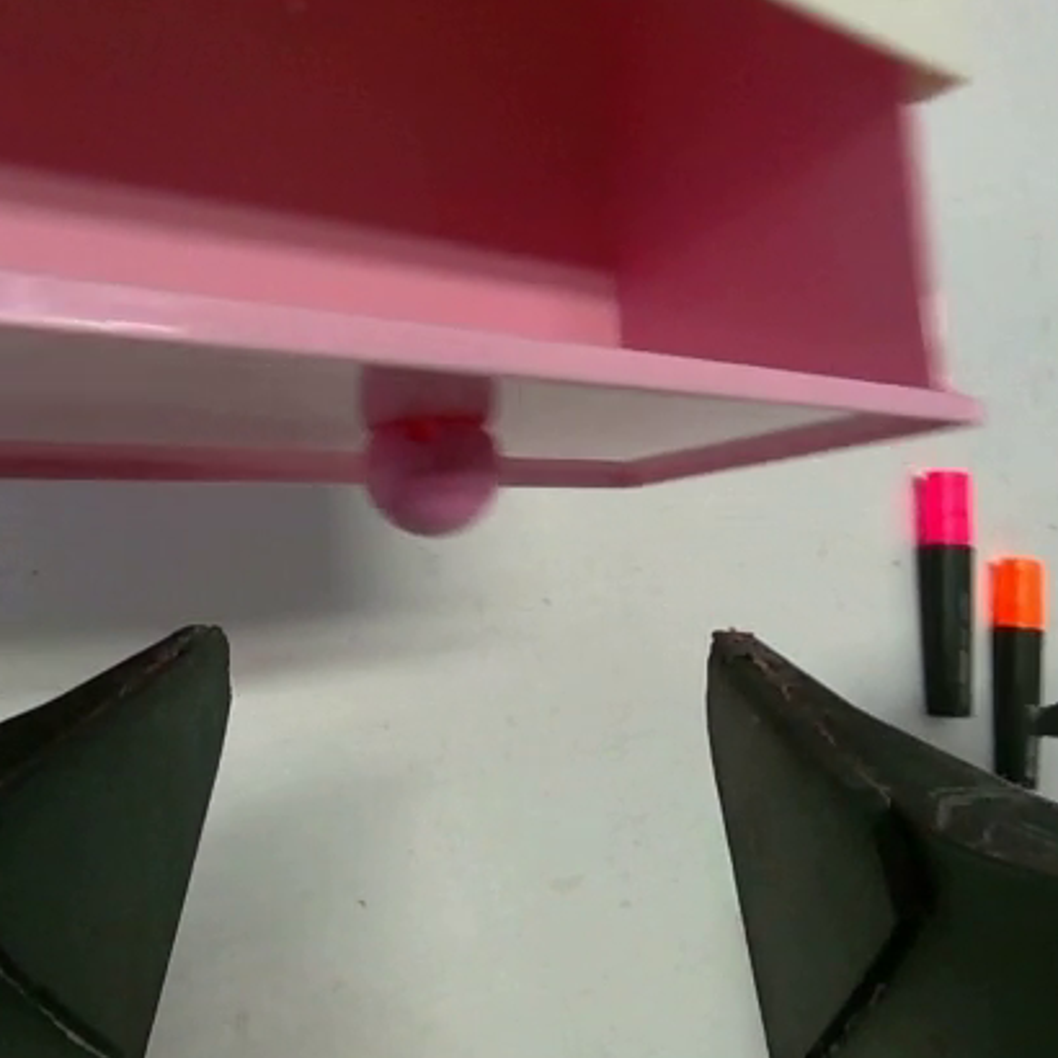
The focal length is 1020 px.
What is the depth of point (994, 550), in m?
0.48
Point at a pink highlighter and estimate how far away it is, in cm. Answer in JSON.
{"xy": [940, 489], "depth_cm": 43.1}
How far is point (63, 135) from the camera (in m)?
0.15
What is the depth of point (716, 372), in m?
0.12
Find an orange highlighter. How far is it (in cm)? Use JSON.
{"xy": [1015, 579], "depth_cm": 46.2}
